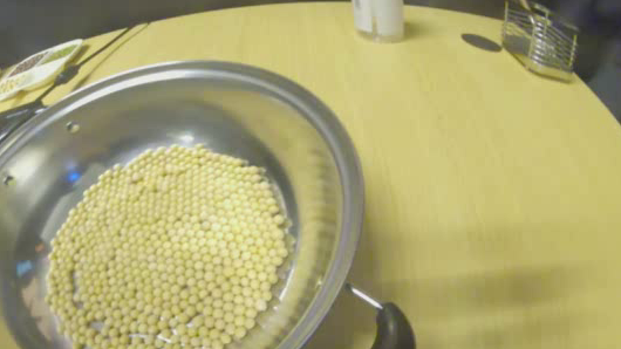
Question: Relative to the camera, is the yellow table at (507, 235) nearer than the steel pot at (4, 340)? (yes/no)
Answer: no

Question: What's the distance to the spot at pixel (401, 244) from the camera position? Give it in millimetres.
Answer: About 243mm.

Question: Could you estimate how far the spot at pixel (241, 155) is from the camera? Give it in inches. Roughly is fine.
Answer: Estimated at 10in.

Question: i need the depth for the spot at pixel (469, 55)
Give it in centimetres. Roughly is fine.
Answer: The spot at pixel (469, 55) sits about 44cm away.

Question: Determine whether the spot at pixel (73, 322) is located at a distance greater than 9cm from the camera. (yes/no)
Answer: yes

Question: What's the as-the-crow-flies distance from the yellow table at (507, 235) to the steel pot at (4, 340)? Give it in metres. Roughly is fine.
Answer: My estimate is 0.35m.

